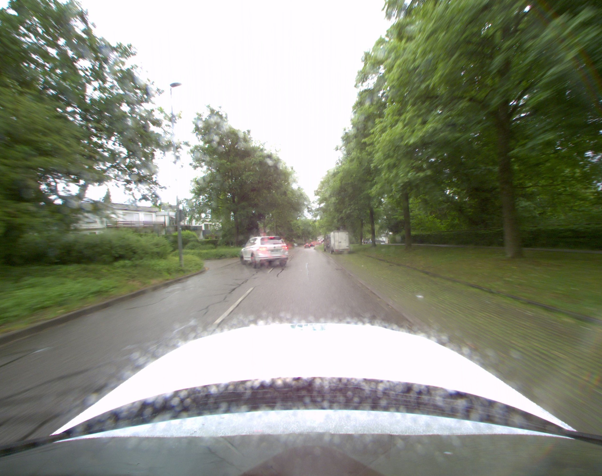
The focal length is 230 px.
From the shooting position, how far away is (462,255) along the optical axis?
386 inches

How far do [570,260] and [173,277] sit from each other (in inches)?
521

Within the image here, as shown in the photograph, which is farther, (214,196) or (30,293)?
(214,196)

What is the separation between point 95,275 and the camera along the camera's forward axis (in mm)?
7465

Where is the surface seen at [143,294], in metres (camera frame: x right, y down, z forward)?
(-4.95, 1.75, 7.46)

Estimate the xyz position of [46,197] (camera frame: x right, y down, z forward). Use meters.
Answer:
(-7.82, -1.23, 7.30)

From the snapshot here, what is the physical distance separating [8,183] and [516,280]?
44.6 feet

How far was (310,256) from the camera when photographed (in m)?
18.5

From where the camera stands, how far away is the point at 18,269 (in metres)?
7.48

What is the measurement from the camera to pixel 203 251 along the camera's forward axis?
75.3 feet

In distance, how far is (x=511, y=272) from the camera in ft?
20.7

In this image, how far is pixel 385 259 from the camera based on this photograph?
12.8 m

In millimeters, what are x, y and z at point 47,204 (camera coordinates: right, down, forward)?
(-7884, -1023, 7397)

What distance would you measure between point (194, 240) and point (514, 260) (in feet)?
99.0

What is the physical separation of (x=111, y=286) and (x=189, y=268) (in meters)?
4.45

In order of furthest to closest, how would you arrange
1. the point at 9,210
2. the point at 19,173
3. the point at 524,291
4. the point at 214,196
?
the point at 214,196 → the point at 19,173 → the point at 9,210 → the point at 524,291

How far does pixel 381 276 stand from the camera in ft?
27.2

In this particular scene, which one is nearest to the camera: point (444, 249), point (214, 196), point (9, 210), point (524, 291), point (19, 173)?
point (524, 291)

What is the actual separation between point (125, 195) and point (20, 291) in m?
11.5

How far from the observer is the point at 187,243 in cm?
2852

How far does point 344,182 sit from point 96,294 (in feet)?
36.6

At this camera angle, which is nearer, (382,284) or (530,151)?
(530,151)

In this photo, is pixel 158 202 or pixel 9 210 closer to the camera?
pixel 9 210
